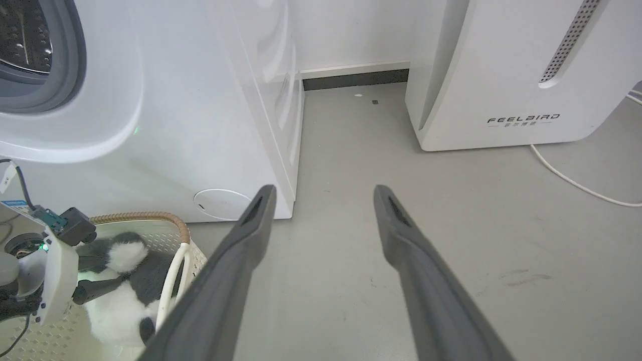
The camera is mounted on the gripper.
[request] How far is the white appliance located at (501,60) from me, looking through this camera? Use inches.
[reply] 15.4
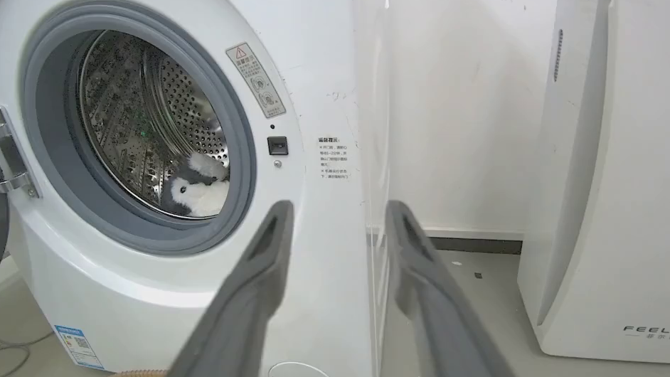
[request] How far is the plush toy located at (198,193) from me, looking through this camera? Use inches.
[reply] 24.5
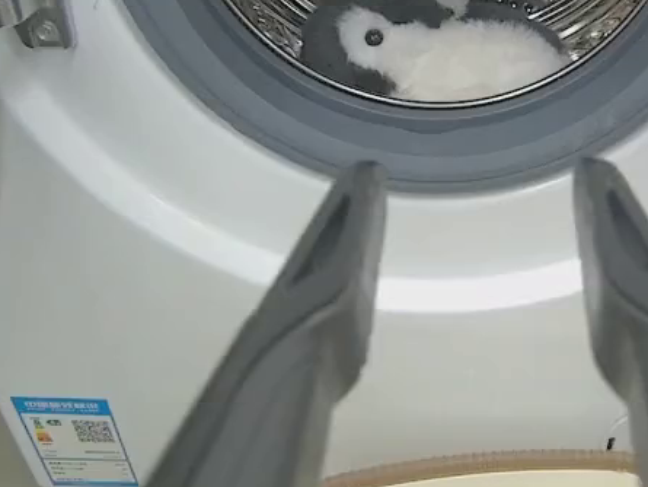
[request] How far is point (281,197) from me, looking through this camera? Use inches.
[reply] 17.9
